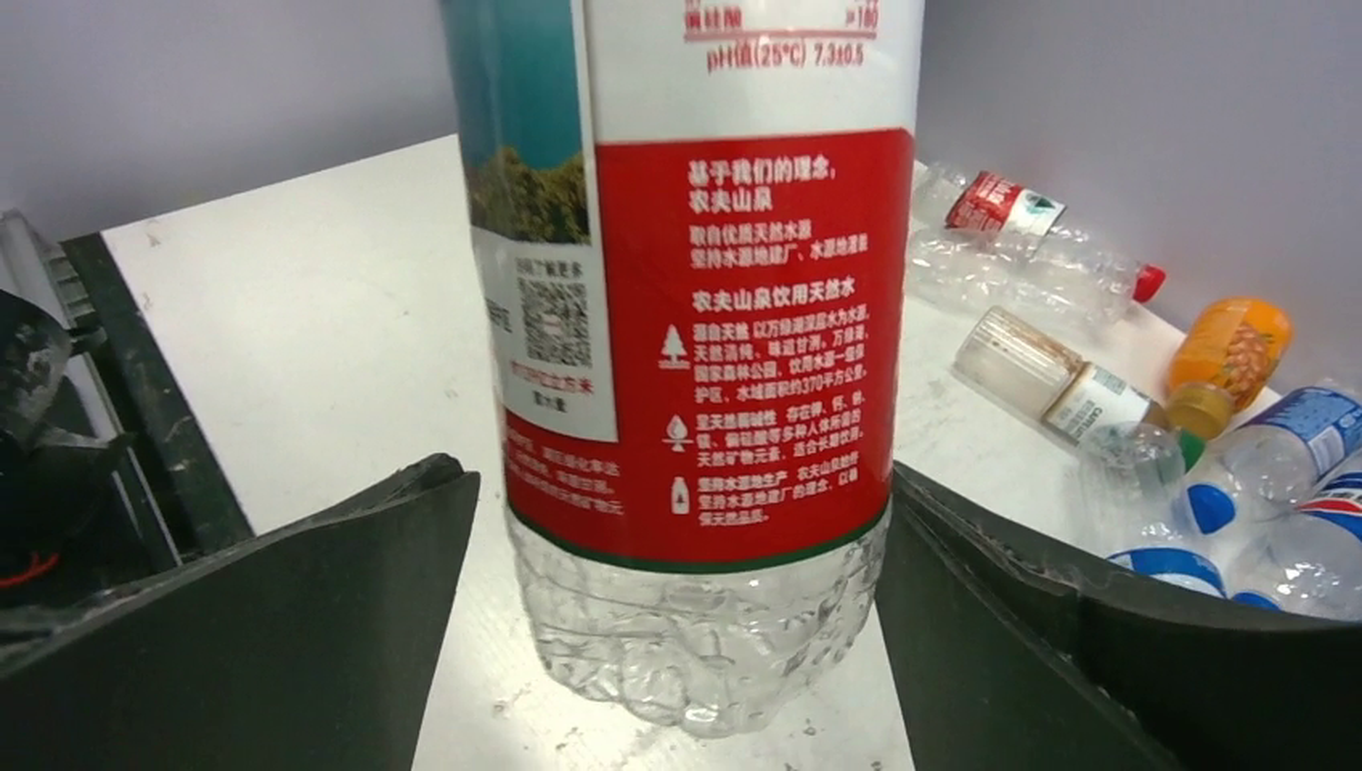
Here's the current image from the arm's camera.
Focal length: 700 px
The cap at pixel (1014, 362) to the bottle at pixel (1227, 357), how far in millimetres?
164
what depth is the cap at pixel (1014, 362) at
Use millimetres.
513
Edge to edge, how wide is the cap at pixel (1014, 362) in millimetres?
75
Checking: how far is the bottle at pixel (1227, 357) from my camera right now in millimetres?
516
